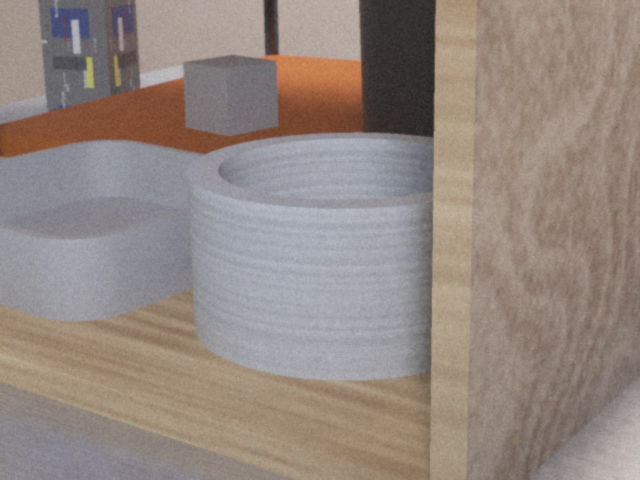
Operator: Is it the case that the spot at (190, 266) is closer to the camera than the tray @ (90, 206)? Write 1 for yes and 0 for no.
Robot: 1
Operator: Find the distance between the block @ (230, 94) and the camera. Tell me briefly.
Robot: About 0.600 m from the camera.
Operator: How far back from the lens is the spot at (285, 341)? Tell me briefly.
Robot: Its depth is about 0.325 m.
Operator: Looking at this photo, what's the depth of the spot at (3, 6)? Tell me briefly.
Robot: It's about 4.612 m away.
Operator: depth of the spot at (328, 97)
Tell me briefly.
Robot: It's about 0.703 m away.
